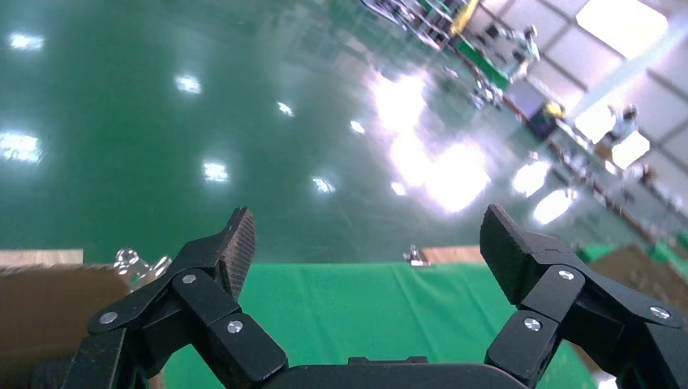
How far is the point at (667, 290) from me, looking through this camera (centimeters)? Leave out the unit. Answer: 130
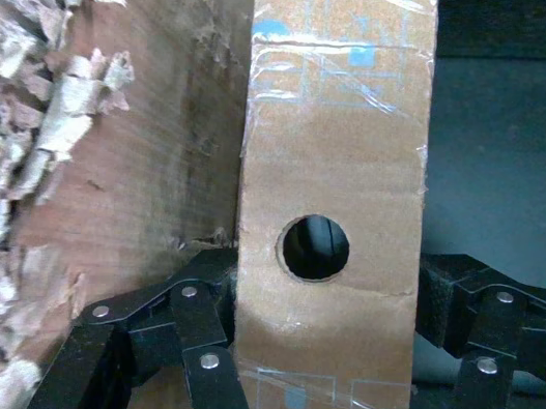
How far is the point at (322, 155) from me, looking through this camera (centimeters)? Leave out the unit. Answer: 12
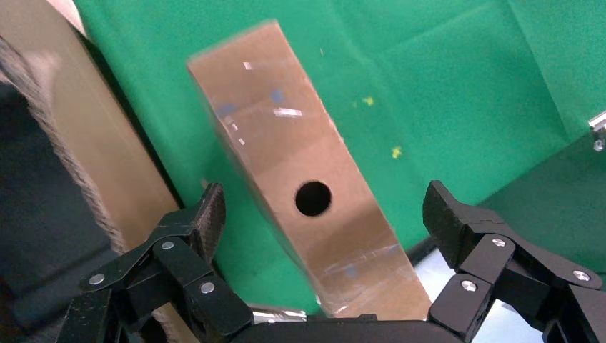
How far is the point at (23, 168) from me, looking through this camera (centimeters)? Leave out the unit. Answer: 35
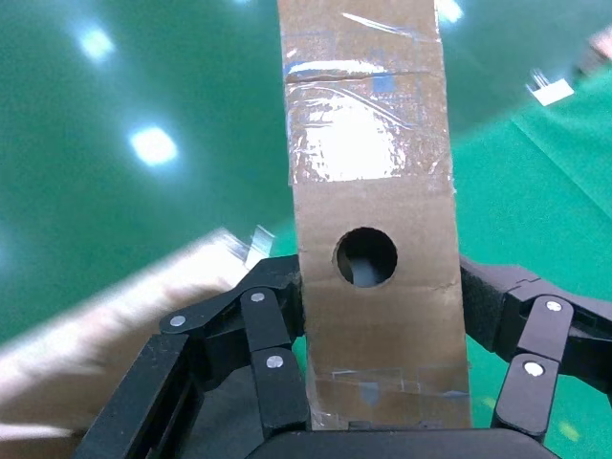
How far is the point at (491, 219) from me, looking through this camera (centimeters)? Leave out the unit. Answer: 63
